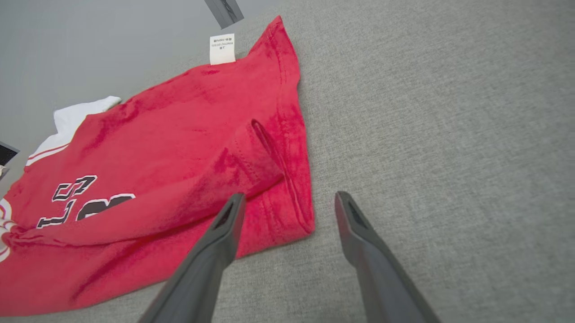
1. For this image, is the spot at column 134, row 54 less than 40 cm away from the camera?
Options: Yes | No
No
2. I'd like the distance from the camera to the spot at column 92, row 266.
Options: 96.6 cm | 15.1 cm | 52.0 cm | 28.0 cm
15.1 cm
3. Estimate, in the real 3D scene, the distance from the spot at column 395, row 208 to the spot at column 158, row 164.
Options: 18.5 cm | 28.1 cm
18.5 cm
